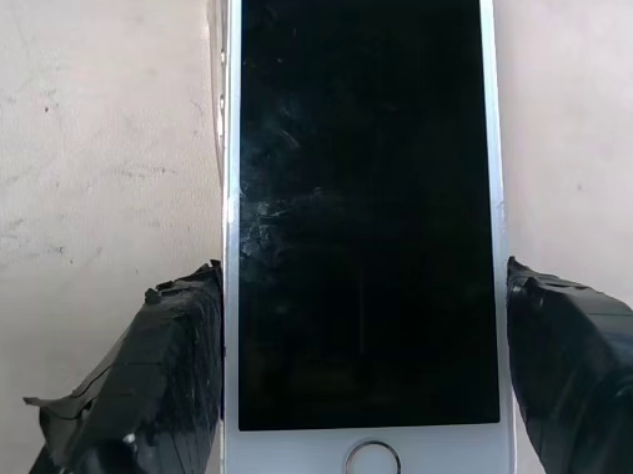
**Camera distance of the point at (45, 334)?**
97 mm

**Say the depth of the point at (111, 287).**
100 mm

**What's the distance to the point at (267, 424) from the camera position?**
87 mm

